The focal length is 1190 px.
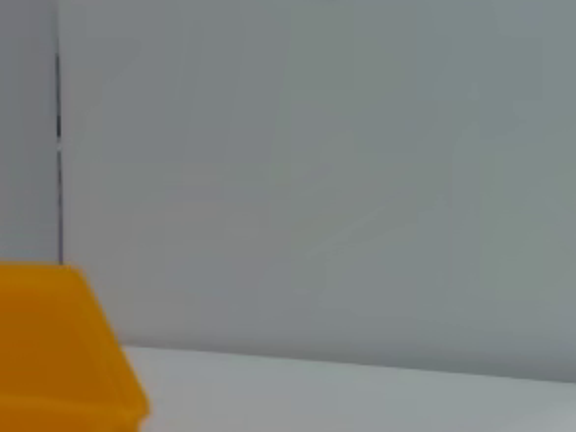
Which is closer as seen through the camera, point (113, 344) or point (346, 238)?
point (113, 344)

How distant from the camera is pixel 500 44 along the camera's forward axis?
774 millimetres

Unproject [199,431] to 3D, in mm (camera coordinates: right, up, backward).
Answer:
(-50, -120, -682)

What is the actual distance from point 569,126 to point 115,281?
339 millimetres

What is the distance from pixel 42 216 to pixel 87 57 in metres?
0.119

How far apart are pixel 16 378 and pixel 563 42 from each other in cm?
41.4

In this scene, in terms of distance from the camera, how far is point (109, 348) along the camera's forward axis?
1.739 ft

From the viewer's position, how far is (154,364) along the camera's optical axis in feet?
2.678

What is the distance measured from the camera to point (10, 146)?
0.811m

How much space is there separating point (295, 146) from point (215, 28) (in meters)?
0.099

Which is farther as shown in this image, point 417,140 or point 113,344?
point 417,140

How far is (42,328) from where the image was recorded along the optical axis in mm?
533

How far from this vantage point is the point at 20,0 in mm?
809

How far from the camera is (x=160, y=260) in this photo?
2.817ft

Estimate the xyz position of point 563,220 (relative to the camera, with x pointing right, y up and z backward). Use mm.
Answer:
(178, -3, -780)

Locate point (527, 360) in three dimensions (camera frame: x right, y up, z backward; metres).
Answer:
(0.158, -0.095, -0.799)

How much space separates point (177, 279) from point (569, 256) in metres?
0.272

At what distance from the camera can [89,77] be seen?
850 millimetres

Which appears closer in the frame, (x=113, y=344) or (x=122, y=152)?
(x=113, y=344)

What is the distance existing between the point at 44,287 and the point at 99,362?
4.1 cm

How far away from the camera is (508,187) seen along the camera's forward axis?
2.581ft
